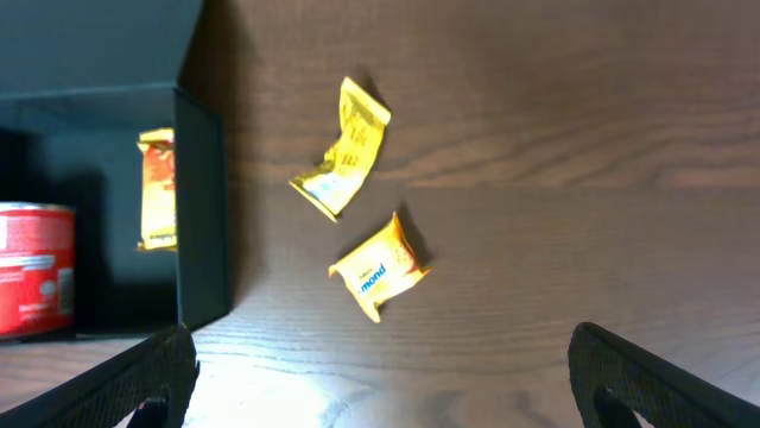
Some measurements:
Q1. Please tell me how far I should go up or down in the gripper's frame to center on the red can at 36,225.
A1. down by 6.2 cm

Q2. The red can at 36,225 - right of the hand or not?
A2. nope

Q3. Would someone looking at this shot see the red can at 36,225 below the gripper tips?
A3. nope

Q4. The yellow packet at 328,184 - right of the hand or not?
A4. nope

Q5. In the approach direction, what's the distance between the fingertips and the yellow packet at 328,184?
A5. approx. 22.4 cm

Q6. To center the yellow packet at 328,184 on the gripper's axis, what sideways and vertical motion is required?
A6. left by 4.1 cm and down by 4.0 cm

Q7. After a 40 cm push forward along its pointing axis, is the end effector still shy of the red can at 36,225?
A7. nope

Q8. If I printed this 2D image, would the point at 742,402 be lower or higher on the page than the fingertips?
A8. lower

